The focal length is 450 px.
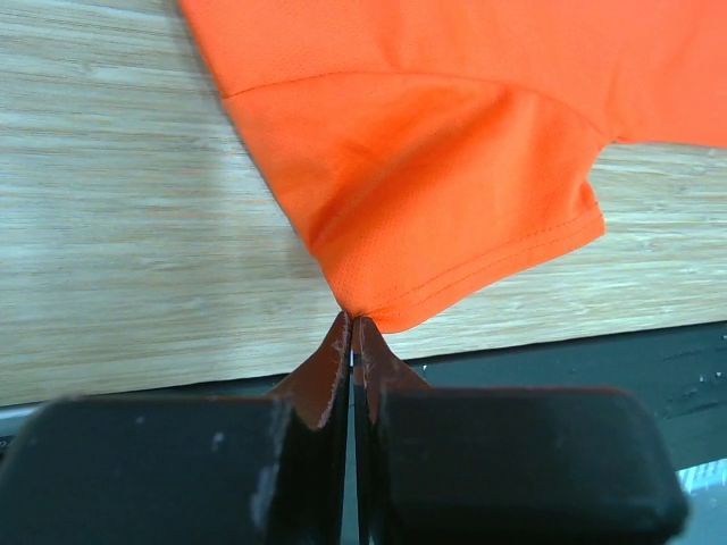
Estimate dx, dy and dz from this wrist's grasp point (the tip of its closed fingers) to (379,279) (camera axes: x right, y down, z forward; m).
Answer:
(0.009, -0.016, 0.015)

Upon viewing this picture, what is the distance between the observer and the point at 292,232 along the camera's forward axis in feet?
0.61

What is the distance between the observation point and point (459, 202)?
0.19m

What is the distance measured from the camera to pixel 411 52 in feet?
0.59

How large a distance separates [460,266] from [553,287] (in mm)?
76

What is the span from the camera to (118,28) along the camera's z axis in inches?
5.92

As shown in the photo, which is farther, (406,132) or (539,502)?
(406,132)

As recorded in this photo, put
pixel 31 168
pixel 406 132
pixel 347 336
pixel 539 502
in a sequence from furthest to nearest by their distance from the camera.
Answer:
pixel 406 132 > pixel 31 168 > pixel 347 336 > pixel 539 502

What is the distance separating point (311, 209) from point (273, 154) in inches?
1.01

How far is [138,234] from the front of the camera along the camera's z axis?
0.17 metres

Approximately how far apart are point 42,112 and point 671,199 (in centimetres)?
30.7

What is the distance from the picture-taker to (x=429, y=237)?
0.18 metres

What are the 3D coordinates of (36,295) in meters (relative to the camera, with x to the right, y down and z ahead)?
(-0.119, 0.008, 0.160)

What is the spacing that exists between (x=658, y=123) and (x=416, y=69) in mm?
145

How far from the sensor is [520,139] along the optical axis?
199mm

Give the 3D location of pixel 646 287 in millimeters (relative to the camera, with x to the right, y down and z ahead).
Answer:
(170, 8, 266)

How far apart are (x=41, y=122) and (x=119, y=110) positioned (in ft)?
0.08

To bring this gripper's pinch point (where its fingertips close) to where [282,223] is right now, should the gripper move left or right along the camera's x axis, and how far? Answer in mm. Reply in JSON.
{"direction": "left", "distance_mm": 30}

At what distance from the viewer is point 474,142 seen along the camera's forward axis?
0.19 metres

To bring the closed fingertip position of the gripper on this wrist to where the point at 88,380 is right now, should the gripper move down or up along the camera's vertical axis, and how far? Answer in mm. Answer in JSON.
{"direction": "down", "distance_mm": 23}

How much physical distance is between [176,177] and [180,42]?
4.7cm

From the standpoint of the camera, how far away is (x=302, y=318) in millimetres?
196

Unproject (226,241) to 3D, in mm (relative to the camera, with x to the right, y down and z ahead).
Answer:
(-55, -13, 178)

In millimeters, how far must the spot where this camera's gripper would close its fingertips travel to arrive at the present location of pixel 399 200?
57

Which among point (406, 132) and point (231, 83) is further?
point (406, 132)

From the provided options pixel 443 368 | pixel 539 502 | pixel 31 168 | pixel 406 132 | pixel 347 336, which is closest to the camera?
pixel 539 502
